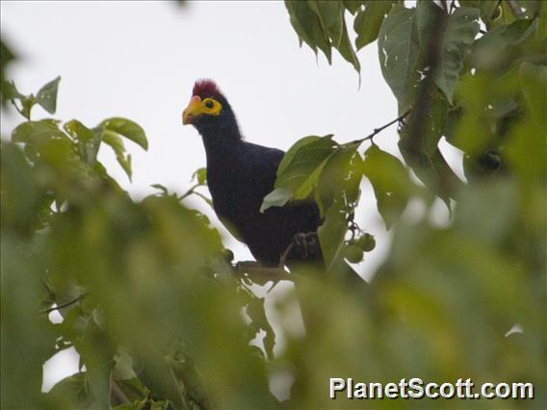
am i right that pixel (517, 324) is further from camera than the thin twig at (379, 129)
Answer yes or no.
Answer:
no
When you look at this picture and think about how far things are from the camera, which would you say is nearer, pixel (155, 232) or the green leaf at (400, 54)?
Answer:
Pixel (155, 232) is nearer the lens.
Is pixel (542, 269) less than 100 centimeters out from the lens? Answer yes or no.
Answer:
no
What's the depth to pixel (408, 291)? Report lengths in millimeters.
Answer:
1602 millimeters or so.
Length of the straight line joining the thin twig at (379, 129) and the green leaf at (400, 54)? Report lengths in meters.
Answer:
Best guess: 0.107 meters.
